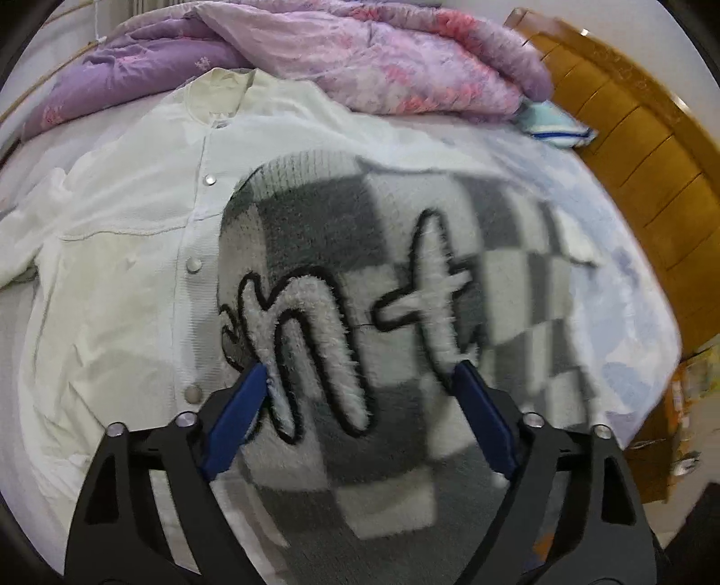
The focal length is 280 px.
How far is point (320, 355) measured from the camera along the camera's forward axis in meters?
0.101

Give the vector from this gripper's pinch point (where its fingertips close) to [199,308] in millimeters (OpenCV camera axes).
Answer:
(-125, -19, 54)

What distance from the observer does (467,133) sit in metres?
0.496

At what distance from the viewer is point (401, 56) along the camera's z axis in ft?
1.287

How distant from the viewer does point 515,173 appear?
0.464 meters

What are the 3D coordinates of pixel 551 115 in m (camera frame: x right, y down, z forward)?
(0.651, -0.595, 0.629)

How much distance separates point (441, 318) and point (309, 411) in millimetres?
65

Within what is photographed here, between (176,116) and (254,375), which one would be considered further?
(176,116)

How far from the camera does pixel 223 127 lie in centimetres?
28.2

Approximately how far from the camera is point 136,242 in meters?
0.188

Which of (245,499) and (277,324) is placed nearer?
(277,324)

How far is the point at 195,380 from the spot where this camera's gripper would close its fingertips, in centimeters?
12.4

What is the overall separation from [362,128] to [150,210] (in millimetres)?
315

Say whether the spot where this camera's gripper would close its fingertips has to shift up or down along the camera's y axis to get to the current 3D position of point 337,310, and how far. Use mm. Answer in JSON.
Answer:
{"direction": "up", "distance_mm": 26}

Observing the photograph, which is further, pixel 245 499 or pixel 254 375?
pixel 245 499

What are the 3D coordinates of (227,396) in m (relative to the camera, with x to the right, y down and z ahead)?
(-0.046, 0.037, 0.081)

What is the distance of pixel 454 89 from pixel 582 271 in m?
0.431

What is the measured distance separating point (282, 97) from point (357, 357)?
41.0cm

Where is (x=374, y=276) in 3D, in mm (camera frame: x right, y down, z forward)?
(5, -4, 103)

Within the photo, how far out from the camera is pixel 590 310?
336 mm

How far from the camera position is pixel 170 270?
0.621 feet

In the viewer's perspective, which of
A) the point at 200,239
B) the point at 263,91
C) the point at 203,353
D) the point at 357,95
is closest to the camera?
the point at 203,353

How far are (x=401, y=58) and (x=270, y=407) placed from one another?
23.17 inches

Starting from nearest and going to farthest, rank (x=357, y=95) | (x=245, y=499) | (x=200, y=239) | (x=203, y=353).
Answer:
(x=245, y=499)
(x=203, y=353)
(x=200, y=239)
(x=357, y=95)

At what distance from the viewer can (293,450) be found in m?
0.101

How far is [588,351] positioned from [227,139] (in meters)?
0.576

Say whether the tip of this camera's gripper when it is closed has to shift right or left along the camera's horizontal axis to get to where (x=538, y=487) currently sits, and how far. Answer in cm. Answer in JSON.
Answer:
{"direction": "right", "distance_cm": 4.2}
